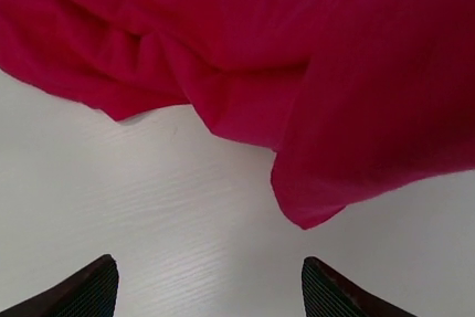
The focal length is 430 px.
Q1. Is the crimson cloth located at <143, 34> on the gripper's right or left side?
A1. Left

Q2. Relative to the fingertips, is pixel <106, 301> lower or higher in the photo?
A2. Lower

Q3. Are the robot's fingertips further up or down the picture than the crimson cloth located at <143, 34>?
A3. Down

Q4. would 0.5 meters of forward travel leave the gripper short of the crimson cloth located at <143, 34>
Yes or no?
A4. No

